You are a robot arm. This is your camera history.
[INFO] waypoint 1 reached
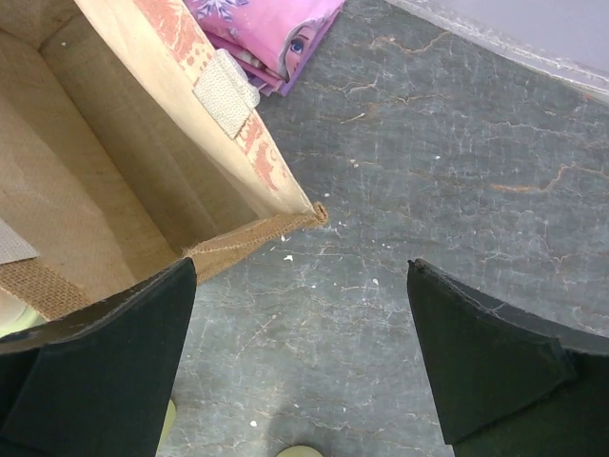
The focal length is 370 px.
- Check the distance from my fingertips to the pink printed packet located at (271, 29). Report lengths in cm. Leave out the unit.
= 36.4
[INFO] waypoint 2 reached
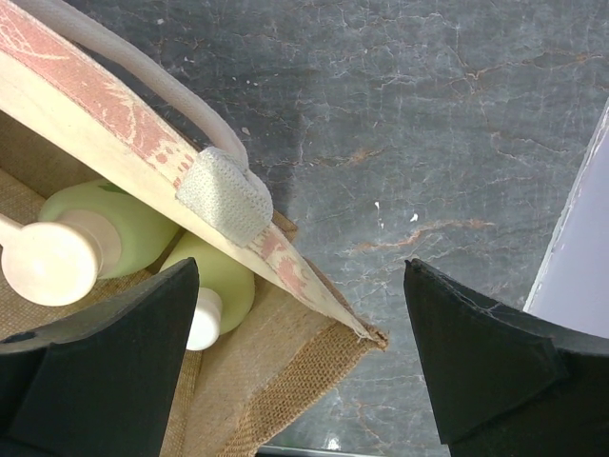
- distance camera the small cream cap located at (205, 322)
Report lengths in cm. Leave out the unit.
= 23.5
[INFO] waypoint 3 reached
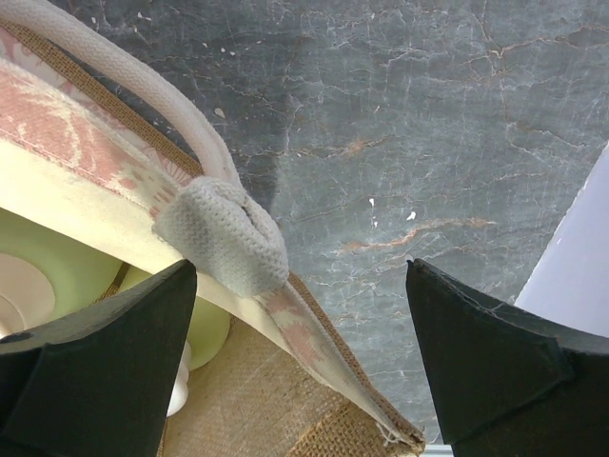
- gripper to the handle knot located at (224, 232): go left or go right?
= left
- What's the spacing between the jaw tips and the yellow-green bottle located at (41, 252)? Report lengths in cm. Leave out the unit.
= 13.3
